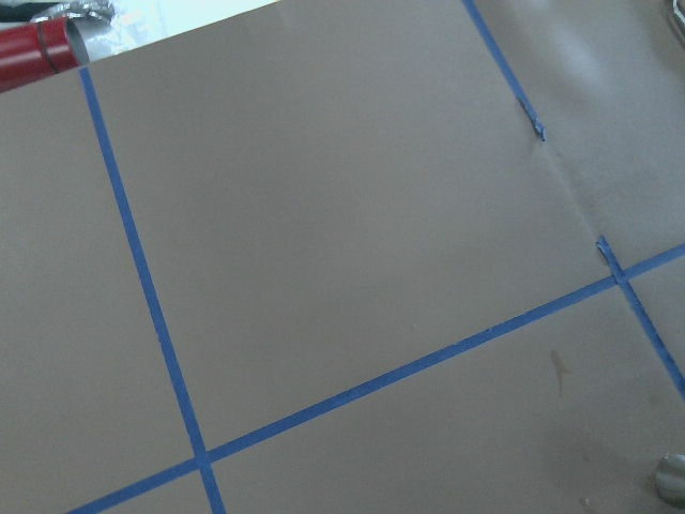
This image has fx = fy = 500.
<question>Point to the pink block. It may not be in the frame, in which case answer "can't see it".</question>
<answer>can't see it</answer>
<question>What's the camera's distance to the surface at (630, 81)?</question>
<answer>512 millimetres</answer>
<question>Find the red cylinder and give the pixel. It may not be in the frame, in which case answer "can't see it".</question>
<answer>(32, 53)</answer>
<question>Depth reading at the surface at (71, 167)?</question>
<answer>478 millimetres</answer>
